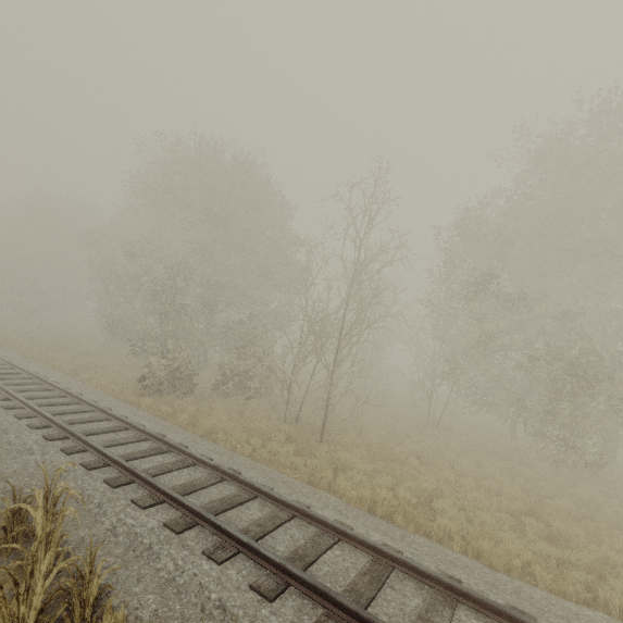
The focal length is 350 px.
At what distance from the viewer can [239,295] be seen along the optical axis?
887 inches

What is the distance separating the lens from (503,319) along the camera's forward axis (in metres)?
14.7

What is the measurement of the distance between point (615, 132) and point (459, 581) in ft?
61.1

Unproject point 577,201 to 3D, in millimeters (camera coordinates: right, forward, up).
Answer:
(12410, 16357, 5085)

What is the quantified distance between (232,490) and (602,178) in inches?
774

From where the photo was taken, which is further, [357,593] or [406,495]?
[406,495]

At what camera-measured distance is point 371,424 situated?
15.9 metres

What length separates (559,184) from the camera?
1576cm

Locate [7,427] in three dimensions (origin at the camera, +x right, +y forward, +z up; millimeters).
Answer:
(-7804, 8841, -2997)

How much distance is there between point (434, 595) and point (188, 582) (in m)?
3.58

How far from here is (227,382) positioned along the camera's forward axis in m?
18.7

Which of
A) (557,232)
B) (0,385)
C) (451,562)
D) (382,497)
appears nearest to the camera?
(451,562)

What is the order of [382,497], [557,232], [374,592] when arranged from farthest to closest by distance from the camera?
[557,232], [382,497], [374,592]

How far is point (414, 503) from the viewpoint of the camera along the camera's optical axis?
8.52 m

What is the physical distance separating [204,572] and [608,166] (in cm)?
1974

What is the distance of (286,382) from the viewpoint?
14228 millimetres

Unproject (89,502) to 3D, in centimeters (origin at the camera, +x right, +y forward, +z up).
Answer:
(-403, 623, -349)

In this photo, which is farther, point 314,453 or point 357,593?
point 314,453

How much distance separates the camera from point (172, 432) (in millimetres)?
10761

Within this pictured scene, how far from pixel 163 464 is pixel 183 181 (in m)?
19.8

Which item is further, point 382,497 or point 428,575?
point 382,497
